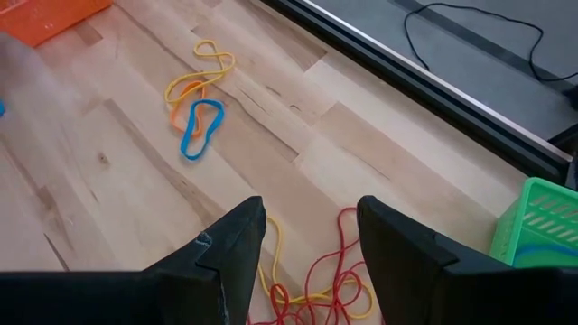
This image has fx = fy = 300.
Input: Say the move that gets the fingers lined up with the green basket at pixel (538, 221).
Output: 7.5 inches right, 2.8 inches down
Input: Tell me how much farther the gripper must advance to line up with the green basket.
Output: 4.2 inches
